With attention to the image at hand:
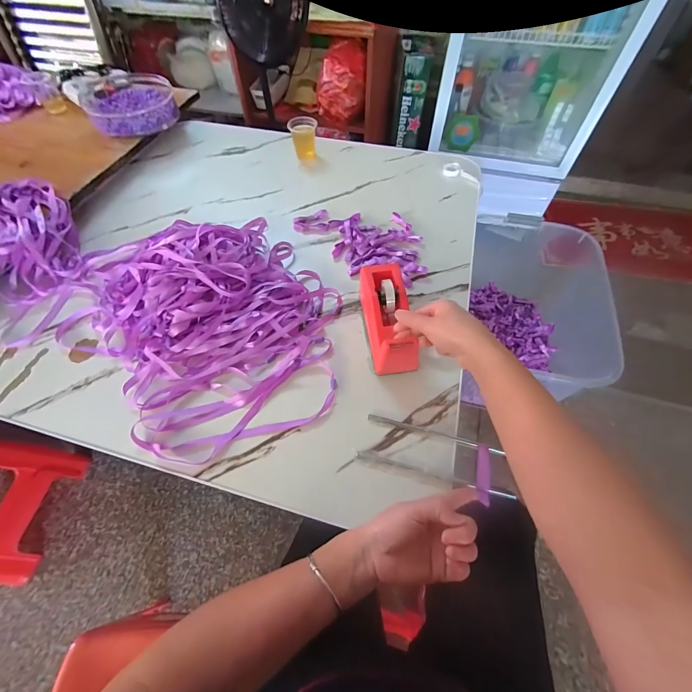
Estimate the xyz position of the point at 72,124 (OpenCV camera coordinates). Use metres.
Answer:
(-0.732, -0.593, 0.836)

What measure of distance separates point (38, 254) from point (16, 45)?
2137 millimetres

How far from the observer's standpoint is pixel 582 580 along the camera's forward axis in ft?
0.74

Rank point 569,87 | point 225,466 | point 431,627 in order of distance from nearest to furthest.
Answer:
1. point 225,466
2. point 431,627
3. point 569,87

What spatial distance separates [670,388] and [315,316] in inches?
48.90

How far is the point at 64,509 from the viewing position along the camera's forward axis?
1.03 meters

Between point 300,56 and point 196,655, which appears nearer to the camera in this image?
point 196,655

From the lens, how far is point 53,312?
0.52 meters

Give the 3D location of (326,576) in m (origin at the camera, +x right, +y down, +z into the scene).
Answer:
(-0.018, 0.212, 0.289)

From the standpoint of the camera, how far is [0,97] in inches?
32.07

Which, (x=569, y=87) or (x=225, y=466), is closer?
(x=225, y=466)

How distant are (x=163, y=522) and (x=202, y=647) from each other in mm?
954

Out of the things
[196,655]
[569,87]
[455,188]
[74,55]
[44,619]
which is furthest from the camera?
[74,55]

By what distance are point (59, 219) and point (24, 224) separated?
0.05m

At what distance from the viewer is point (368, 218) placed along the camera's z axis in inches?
24.47

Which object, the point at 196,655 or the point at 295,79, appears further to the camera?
the point at 295,79

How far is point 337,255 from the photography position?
56.6 centimetres

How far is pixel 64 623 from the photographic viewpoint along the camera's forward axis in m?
0.88

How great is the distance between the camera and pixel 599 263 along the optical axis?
2.403 feet

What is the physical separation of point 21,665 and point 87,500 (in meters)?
0.40

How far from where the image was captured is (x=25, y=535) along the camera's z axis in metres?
0.96

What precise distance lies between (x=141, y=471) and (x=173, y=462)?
2.980ft

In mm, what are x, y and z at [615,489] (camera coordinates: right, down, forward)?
(192, 102, 223)
